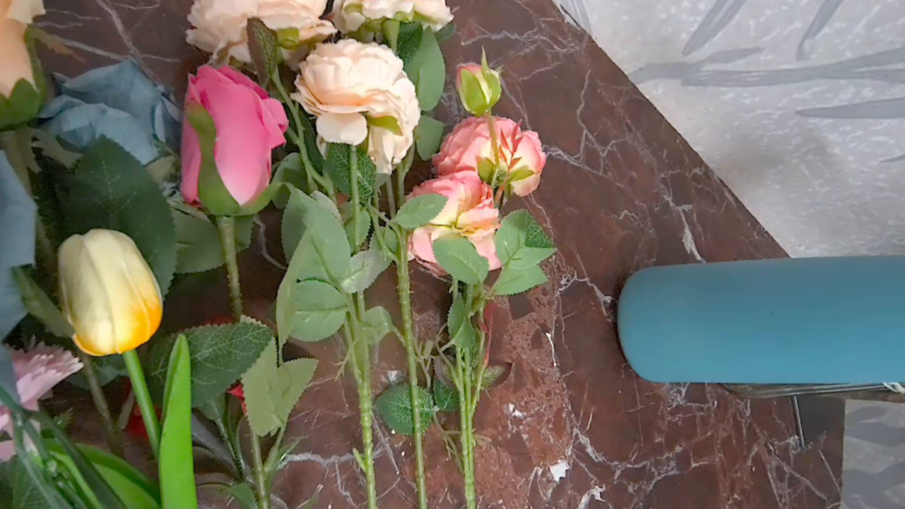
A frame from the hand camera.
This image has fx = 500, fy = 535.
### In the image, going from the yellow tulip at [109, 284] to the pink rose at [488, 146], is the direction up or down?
up

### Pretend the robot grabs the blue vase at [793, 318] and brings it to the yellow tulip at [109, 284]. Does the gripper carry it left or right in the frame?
left

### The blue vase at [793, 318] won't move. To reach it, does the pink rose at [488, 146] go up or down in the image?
down

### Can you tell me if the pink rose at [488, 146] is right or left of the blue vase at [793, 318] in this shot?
left

